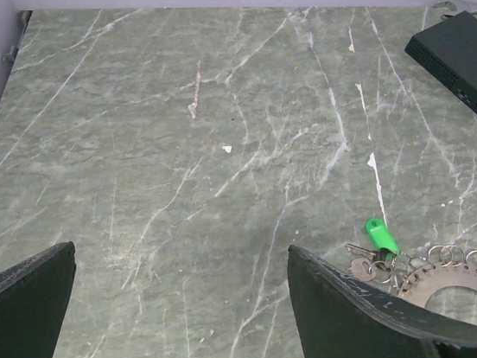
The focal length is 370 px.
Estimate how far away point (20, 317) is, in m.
0.10
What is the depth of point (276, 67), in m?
0.53
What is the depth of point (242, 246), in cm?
41.6
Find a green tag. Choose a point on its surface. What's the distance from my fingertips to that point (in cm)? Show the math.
Where the fingertips would meet: at (179, 251), depth ≈ 14.9 cm
Green tag: at (378, 231), depth ≈ 40.7 cm
Forward = object depth − fingertip depth = 40.7 − 14.9 = 25.8 cm
Right of the fingertips ≈ 20.7 cm
Down from the fingertips ≈ 0.9 cm
Total distance = √(forward² + right² + down²) = √(25.8² + 20.7² + 0.9²) = 33.1 cm
